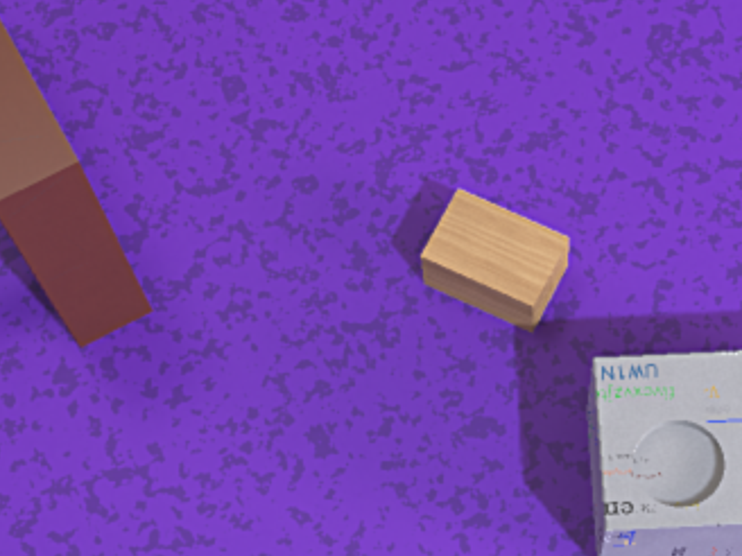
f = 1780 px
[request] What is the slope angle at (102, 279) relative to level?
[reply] About 90°
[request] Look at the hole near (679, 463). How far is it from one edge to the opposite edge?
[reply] About 2.4 cm
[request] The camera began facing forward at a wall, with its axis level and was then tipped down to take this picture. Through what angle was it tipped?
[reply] About 66°
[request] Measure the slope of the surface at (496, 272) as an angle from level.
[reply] About 1°
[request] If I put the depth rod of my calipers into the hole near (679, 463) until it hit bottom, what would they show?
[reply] About 0.4 cm
